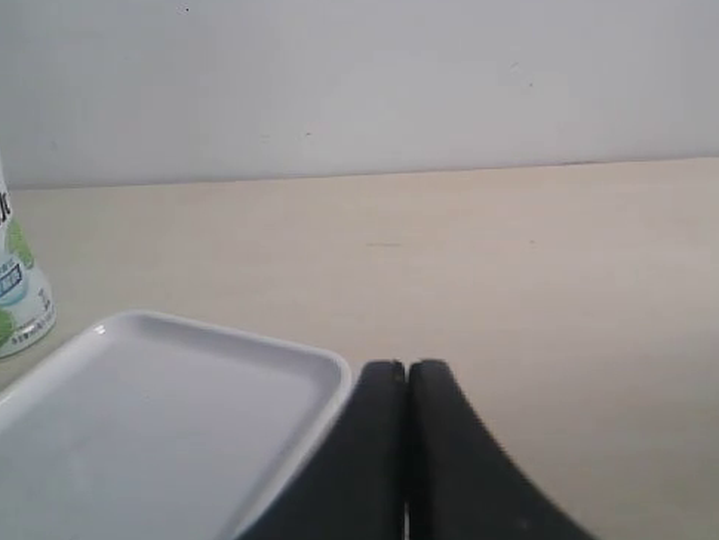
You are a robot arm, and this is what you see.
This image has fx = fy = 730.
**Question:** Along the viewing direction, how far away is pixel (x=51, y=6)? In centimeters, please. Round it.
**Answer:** Roughly 64 cm.

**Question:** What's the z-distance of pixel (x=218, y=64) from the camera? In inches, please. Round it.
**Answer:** 26 in from the camera.

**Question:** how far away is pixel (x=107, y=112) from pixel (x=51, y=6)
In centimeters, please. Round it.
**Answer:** I'd say 10 cm.

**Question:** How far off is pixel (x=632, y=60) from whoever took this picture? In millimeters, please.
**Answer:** 654 mm from the camera.

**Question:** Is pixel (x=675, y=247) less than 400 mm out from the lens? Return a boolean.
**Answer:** False

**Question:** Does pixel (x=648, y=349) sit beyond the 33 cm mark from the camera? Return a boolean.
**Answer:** True

